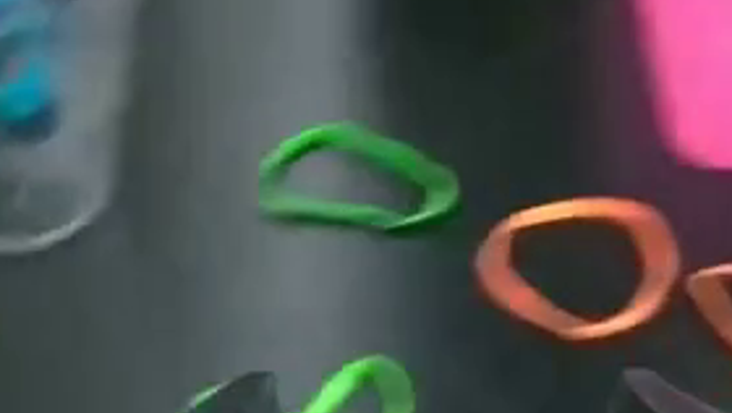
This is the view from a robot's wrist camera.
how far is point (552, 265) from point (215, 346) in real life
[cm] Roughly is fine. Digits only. 12
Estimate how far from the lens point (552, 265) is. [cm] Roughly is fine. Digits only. 30
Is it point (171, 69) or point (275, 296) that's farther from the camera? point (171, 69)
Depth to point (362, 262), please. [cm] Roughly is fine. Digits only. 30
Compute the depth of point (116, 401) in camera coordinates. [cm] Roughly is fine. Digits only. 27
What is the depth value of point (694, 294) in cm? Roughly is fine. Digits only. 29
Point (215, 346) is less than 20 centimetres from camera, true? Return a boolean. False
